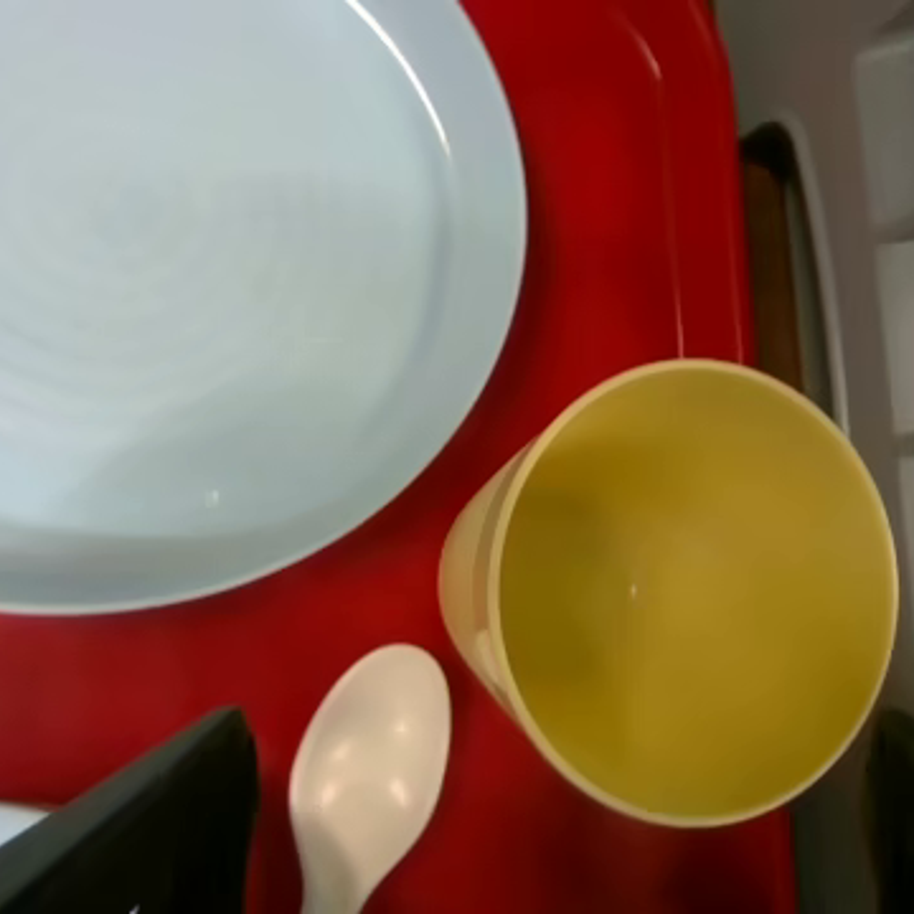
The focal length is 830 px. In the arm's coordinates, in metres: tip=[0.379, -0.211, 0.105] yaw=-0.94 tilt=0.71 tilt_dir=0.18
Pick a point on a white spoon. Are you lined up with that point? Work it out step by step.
White spoon: pixel (371, 757)
Going straight down, the gripper lands at: (495, 718)
Gap right in the image ≈ -0.007 m
Gap up in the image ≈ -0.017 m
Image right, in the arm's axes = (cos(yaw), sin(yaw)) = (cos(-0.94), sin(-0.94)) = (0.590, -0.808)
Image up, in the arm's axes = (-sin(yaw), cos(yaw)) = (0.808, 0.590)
Move = gap right × image right + gap up × image up = -0.007 × (0.590, -0.808) + (-0.017) × (0.808, 0.590) = (-0.018, -0.004) m
New position = tip + move = (0.379, -0.211) + (-0.018, -0.004) = (0.361, -0.215) m
Distance to move = √((-0.018)² + (-0.004)²) = 0.018 m
Lined up (within 0.02 m)? 0.018 < 0.02, so yes
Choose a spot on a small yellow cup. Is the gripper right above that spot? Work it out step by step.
Small yellow cup: pixel (671, 580)
Going straight down, the gripper lands at: (495, 718)
Gap right in the image ≈ 0.059 m
Gap up in the image ≈ 0.023 m
Image right, in the arm's axes = (cos(yaw), sin(yaw)) = (cos(-0.94), sin(-0.94)) = (0.590, -0.808)
Image up, in the arm's axes = (-sin(yaw), cos(yaw)) = (0.808, 0.590)
Move = gap right × image right + gap up × image up = 0.059 × (0.590, -0.808) + 0.023 × (0.808, 0.590) = (0.053, -0.034) m
New position = tip + move = (0.379, -0.211) + (0.053, -0.034) = (0.432, -0.245) m
Distance to move = √(0.053² + (-0.034)²) = 0.063 m
Lined up (within 0.02 m)? 0.063 ≥ 0.02, so no
